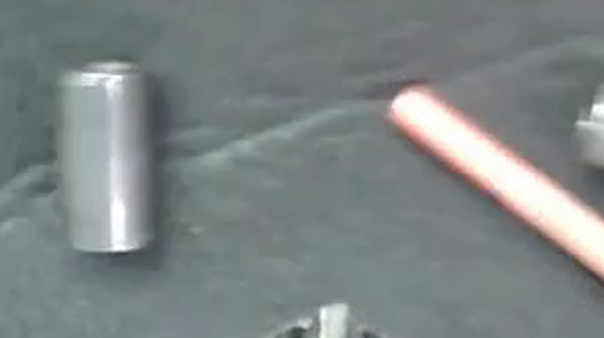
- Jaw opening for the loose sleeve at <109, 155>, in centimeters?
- about 1.9 cm
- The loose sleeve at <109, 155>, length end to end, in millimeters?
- about 36 mm
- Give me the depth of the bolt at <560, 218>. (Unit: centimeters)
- about 17.0 cm
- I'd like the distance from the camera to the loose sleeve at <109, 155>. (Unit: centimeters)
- about 16.9 cm
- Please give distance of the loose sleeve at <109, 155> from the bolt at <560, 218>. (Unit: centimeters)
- about 8.3 cm
